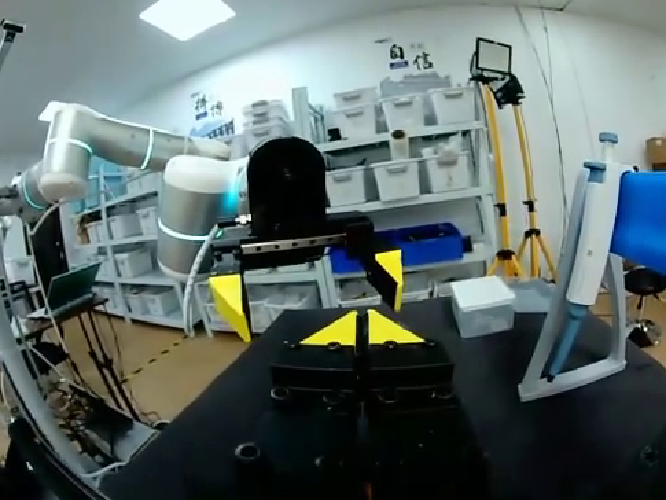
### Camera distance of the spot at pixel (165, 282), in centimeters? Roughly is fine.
240

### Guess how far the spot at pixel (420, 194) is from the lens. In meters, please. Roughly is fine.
1.74

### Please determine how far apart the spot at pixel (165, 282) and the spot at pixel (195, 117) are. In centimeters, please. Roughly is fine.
168

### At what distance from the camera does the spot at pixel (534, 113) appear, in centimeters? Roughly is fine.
178

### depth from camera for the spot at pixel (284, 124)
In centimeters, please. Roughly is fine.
204

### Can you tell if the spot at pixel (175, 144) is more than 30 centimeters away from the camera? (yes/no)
yes

